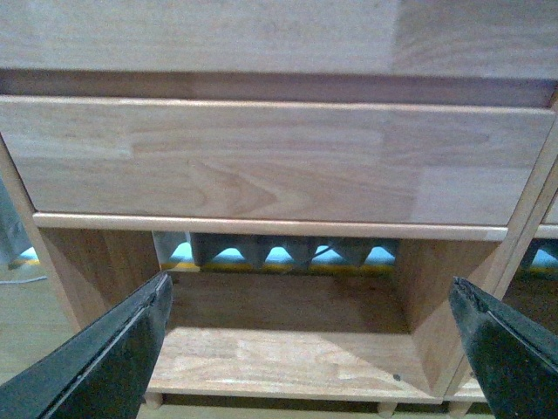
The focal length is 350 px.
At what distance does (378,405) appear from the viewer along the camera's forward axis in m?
0.673

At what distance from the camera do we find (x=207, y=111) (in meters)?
0.334

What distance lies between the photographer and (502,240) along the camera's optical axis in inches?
15.96

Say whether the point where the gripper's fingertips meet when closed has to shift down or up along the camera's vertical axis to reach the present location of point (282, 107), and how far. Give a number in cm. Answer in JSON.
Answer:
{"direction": "up", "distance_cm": 12.2}

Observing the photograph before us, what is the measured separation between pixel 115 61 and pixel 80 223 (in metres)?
0.200

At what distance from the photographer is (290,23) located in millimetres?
291

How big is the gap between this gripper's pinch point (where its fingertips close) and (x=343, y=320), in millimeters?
704

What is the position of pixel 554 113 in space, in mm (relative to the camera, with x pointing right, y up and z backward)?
(259, 95, -323)

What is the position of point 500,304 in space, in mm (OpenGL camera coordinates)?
(56, -23, -87)

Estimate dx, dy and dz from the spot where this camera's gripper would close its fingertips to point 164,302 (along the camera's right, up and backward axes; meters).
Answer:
(-0.040, -0.003, 0.006)

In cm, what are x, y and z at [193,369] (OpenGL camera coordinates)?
(-16.3, -29.5, -65.9)

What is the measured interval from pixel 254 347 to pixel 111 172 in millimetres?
470

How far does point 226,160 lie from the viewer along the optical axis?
1.189 ft

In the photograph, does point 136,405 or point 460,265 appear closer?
point 136,405

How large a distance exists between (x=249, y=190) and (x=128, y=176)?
0.133 metres

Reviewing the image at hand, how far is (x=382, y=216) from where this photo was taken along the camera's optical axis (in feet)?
1.285

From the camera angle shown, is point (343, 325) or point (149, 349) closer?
point (149, 349)

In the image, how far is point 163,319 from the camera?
95mm

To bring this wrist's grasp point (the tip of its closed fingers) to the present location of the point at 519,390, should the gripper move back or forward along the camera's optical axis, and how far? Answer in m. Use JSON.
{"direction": "back", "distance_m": 0.025}

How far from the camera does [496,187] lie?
0.370 metres

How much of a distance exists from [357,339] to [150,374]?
69.2cm

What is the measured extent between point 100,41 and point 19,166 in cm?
17.5

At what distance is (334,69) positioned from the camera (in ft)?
1.013

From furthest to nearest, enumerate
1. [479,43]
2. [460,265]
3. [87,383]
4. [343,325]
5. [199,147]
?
[343,325] → [460,265] → [199,147] → [479,43] → [87,383]

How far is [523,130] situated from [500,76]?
0.208 ft

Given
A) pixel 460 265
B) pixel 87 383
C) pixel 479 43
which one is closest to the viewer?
pixel 87 383

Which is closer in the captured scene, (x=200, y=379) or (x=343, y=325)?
(x=200, y=379)
